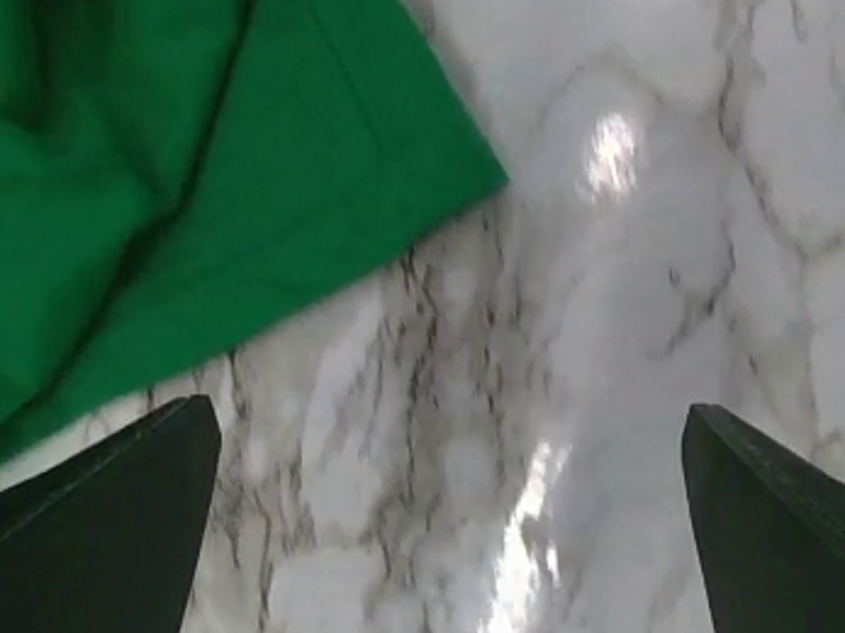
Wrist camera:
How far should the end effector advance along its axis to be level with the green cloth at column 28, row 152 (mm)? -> approx. 83 mm
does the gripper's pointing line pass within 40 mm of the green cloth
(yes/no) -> no
